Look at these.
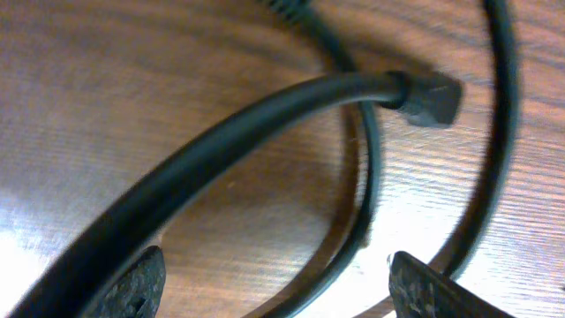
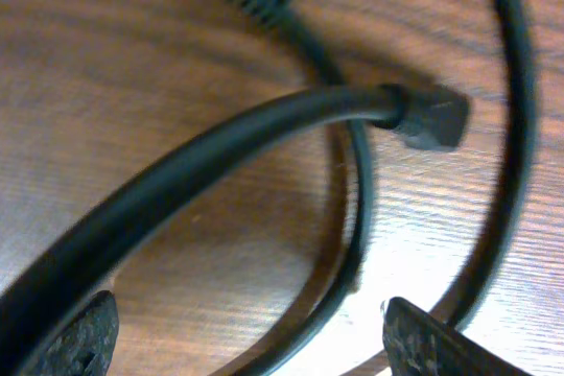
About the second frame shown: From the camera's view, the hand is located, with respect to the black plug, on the left.
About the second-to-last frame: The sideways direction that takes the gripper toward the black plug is right.
